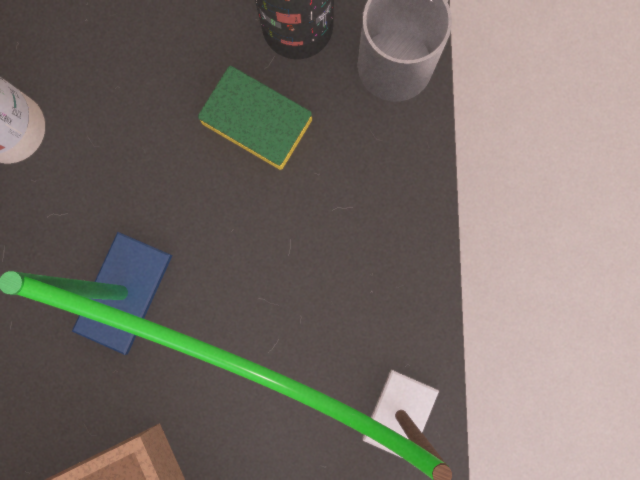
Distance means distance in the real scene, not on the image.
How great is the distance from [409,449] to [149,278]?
0.345 metres

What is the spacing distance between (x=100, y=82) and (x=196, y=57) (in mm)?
105

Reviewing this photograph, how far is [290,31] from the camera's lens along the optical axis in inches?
26.48

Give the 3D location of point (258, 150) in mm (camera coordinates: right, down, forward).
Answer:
(-62, -90, 712)

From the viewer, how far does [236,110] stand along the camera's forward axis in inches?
28.20

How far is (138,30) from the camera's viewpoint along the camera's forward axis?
2.468ft

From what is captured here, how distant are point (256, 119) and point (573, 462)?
1251 mm

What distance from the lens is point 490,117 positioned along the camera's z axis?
1676 millimetres

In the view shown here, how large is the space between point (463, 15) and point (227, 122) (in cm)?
115.9

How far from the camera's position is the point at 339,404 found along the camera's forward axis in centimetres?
52.9

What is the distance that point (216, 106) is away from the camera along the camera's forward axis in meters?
0.717

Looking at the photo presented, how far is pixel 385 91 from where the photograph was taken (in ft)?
2.343

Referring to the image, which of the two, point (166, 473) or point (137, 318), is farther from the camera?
point (166, 473)

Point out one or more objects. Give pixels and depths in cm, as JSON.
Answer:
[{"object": "sponge", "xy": [255, 117], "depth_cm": 71.5}]

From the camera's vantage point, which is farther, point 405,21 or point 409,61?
point 405,21

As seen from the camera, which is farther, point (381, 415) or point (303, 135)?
point (303, 135)

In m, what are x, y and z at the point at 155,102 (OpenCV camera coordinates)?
(-0.173, -0.145, 0.744)

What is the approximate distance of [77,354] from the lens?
0.719 metres
